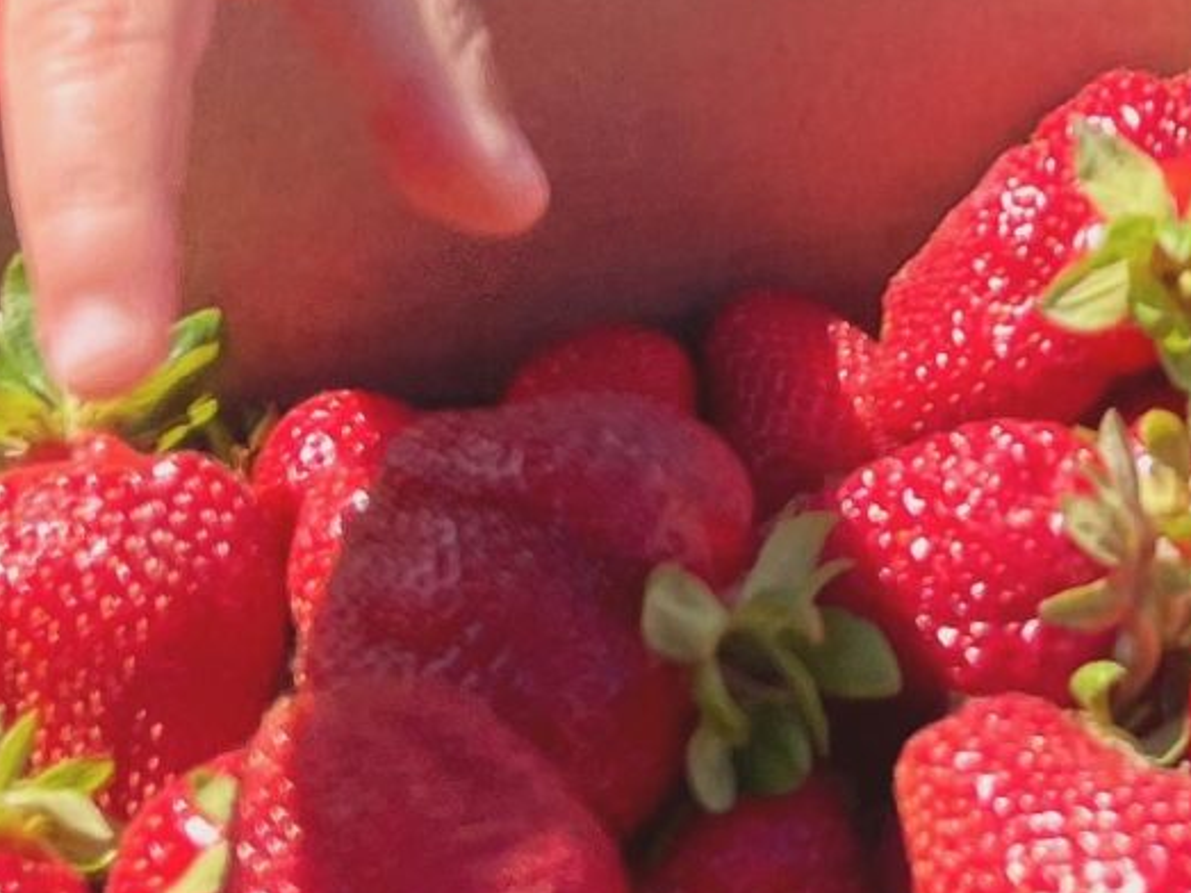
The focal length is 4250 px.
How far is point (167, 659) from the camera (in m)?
0.373
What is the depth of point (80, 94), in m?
0.292
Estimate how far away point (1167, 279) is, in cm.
39.1
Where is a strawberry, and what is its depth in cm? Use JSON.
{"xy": [85, 577], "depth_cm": 37.1}
